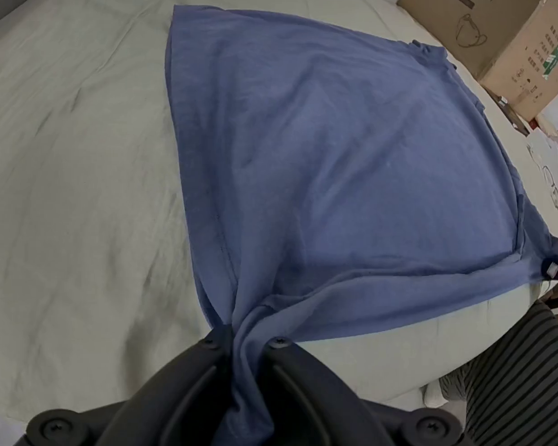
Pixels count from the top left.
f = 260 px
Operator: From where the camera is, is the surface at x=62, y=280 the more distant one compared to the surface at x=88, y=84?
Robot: no
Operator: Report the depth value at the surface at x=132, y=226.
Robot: Somewhere near 154 millimetres.
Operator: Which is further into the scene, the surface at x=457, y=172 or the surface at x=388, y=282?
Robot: the surface at x=457, y=172
